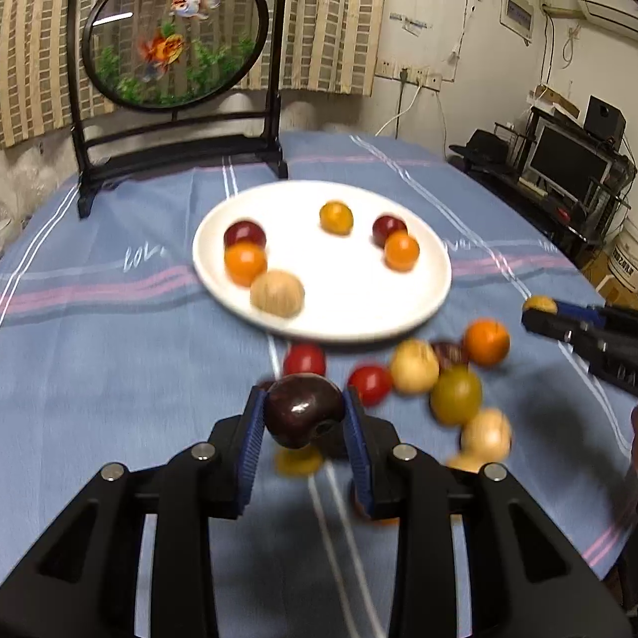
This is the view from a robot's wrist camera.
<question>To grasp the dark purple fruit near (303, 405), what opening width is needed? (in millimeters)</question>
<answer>About 31 millimeters, judging by the image.</answer>
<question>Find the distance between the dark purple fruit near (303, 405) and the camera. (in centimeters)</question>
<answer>The dark purple fruit near (303, 405) sits about 10.8 centimeters away.</answer>
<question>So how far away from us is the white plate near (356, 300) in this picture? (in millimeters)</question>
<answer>It's about 275 millimeters away.</answer>
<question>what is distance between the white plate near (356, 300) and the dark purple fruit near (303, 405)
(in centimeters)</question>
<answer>About 18.0 centimeters.</answer>
